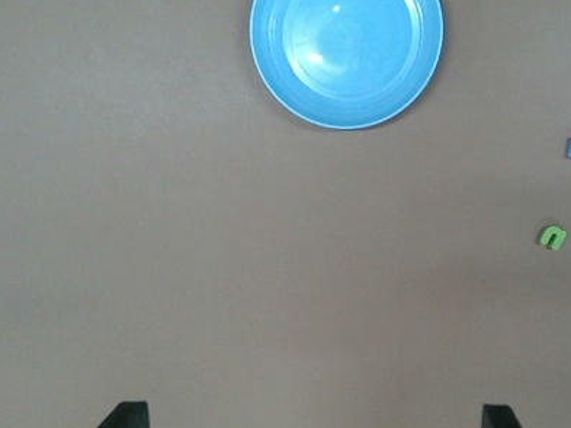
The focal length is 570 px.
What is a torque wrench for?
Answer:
It tightens a bolt or nut to a chosen torque.
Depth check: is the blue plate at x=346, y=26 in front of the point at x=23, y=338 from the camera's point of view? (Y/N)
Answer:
Y.
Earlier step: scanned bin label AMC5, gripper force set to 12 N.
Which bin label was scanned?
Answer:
AMC5
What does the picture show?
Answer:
A blue plate sits at the top of a plain grey-brown surface, with a small green n-shaped piece and a sliver of something blue at the right and two dark gripper tips at the bottom.
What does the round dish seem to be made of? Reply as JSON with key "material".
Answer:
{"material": "plastic"}
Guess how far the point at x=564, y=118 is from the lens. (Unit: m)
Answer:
Around 0.583 metres.
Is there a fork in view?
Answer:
No, there isn't one.
